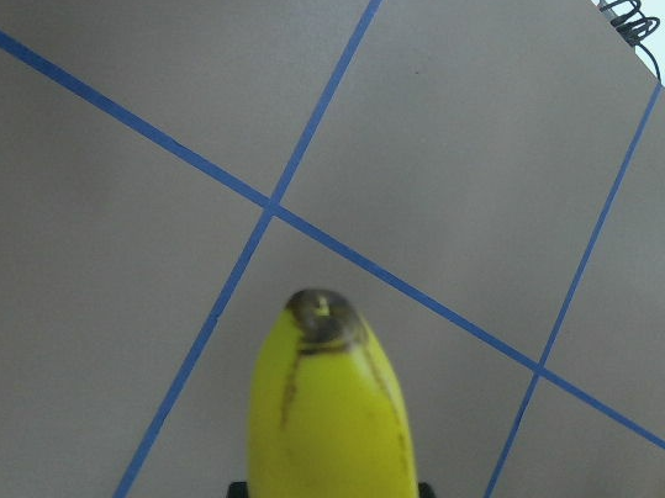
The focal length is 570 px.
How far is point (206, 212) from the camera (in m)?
0.466
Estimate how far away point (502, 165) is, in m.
0.611
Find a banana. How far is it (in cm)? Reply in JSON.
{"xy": [330, 435], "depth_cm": 14.9}
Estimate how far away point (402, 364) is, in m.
0.567
